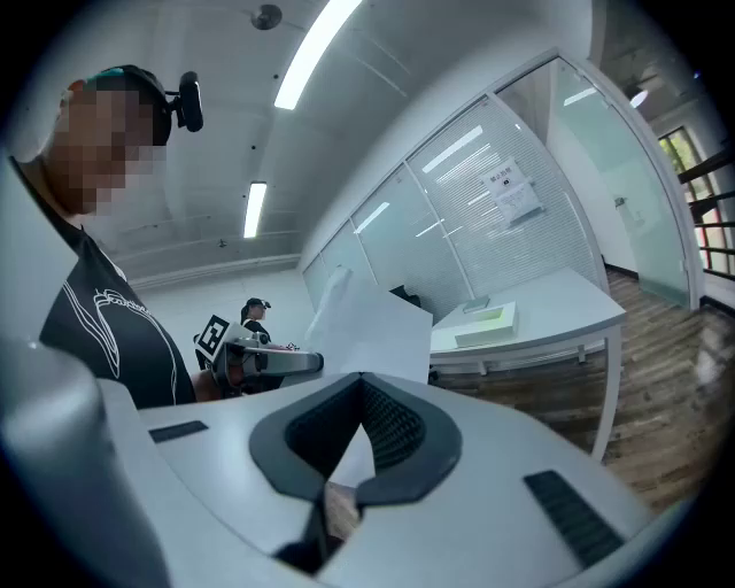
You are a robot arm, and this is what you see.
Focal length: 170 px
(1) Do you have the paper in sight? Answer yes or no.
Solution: yes
